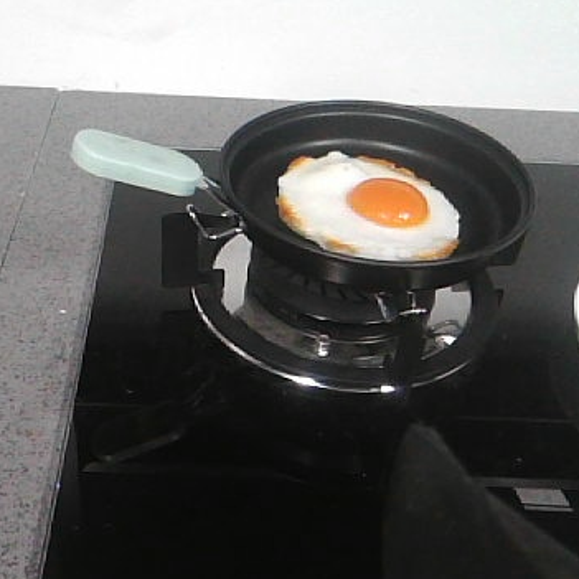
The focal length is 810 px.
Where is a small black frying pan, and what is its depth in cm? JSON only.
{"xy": [390, 129], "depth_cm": 48.5}
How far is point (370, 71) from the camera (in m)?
0.68
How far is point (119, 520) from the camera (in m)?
0.36
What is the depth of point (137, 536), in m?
0.36
